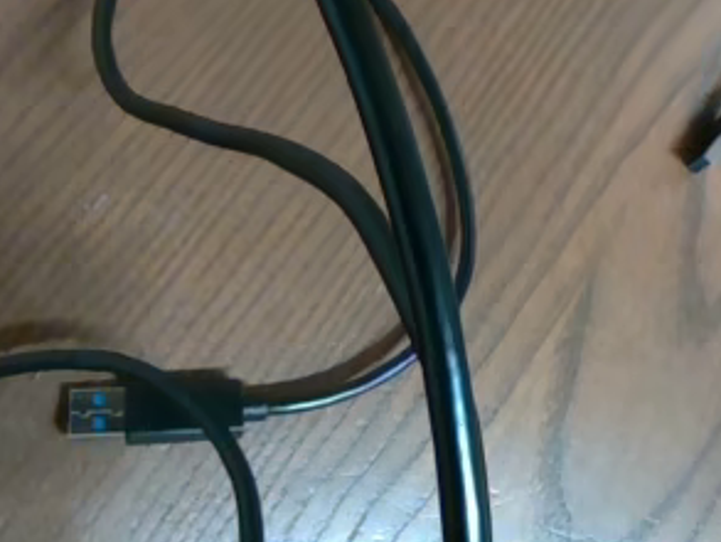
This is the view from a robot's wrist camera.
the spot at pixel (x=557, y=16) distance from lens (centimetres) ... 27.3
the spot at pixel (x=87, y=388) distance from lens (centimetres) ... 20.1
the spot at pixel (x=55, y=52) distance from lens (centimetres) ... 21.6
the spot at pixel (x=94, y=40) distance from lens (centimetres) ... 21.8
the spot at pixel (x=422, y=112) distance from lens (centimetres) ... 24.7
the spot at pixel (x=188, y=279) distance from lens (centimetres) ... 21.6
